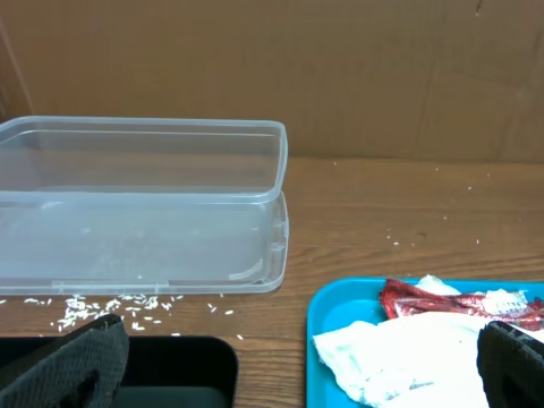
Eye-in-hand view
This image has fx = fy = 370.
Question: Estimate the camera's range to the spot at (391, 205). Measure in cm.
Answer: 47.1

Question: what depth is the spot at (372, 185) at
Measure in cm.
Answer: 52.1

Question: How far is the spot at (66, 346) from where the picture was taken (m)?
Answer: 0.076

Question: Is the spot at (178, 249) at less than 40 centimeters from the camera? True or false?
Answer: True

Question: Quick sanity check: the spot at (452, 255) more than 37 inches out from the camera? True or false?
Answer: False

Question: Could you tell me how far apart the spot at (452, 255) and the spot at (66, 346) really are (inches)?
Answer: 15.2

